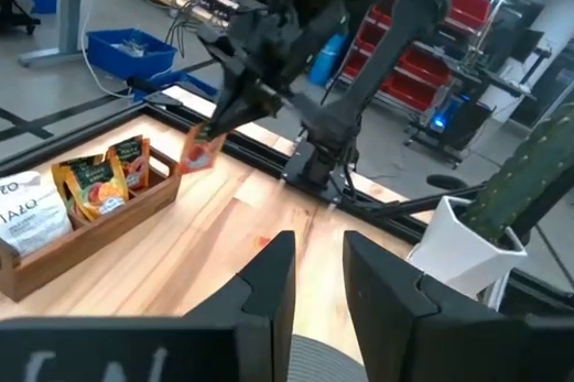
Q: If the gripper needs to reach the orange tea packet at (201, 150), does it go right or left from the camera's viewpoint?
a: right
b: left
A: b
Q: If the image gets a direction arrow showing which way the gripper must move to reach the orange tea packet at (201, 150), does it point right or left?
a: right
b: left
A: b
